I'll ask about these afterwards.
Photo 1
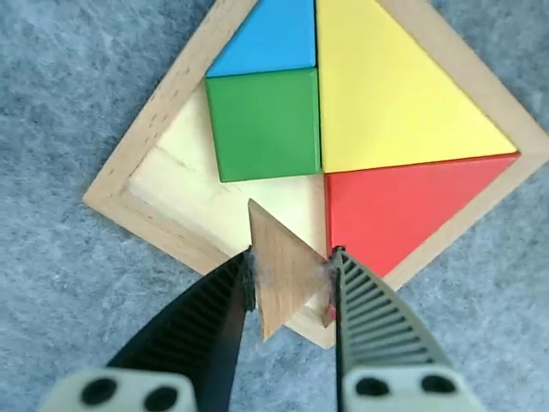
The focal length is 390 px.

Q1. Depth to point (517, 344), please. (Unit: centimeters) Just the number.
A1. 19.0

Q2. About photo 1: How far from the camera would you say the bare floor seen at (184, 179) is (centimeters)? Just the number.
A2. 14.3

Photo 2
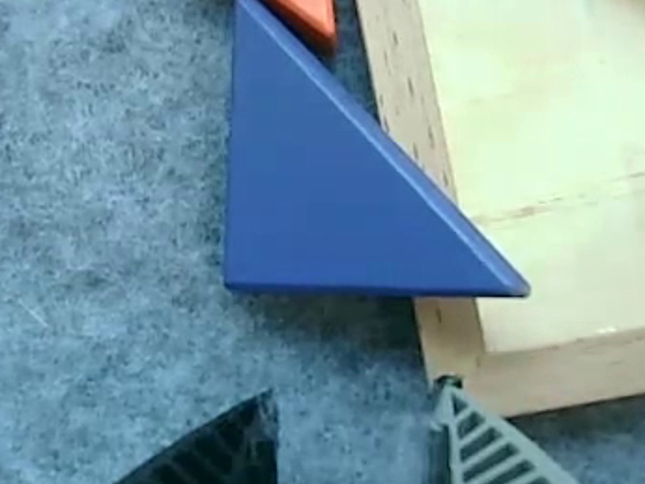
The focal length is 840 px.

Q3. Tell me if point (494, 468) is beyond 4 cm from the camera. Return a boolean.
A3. True

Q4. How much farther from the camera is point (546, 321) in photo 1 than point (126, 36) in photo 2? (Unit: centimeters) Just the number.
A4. 3.8

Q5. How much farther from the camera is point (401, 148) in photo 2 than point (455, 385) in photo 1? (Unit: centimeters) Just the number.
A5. 5.7

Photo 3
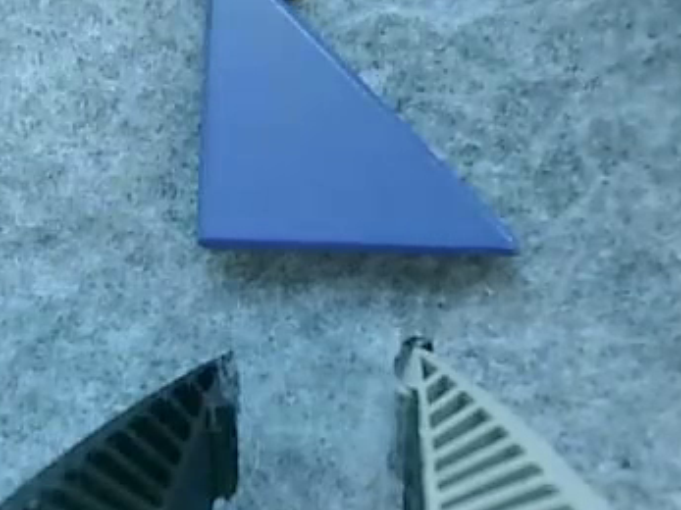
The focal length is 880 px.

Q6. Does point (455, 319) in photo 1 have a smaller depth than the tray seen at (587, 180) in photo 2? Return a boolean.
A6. False

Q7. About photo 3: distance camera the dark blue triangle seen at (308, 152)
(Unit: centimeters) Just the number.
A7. 12.6

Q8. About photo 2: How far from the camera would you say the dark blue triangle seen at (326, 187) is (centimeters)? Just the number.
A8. 12.4

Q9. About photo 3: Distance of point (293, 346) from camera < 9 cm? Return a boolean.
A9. False

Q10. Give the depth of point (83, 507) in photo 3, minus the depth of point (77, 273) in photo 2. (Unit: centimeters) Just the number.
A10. -4.6

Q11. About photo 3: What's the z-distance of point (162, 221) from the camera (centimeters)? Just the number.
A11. 13.8

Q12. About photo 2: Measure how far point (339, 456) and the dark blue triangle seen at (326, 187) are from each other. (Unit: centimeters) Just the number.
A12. 4.3

